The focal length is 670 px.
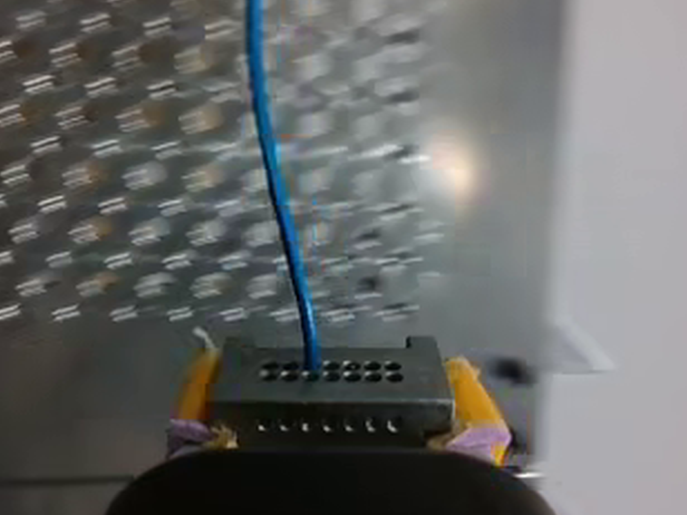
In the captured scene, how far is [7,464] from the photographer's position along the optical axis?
249mm

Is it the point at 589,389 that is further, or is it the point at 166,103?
the point at 589,389

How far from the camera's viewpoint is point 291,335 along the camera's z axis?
0.25 m

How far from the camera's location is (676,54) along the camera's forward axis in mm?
254

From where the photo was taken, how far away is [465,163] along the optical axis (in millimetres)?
250

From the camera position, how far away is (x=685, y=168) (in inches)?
10.38

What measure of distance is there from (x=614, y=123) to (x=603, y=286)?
0.06 metres

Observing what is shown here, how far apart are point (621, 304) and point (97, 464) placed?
0.21 m

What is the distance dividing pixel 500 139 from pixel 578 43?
4.3cm

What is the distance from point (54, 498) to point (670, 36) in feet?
0.95

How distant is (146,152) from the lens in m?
0.23

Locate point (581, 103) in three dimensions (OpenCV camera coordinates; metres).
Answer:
(0.087, -0.056, 0.252)

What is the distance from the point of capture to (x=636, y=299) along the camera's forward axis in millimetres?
273

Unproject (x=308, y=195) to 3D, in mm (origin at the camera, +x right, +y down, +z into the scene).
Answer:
(-13, -23, 244)

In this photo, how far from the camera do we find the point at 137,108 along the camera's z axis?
229 mm

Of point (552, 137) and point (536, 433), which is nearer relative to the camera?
point (552, 137)

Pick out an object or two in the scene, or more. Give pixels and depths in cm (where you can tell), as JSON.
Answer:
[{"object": "perforated table", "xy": [16, 159], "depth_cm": 22.7}, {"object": "black connector", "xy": [329, 382]}, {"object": "blue cable", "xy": [279, 181]}]

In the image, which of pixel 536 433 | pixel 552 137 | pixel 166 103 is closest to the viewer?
pixel 166 103
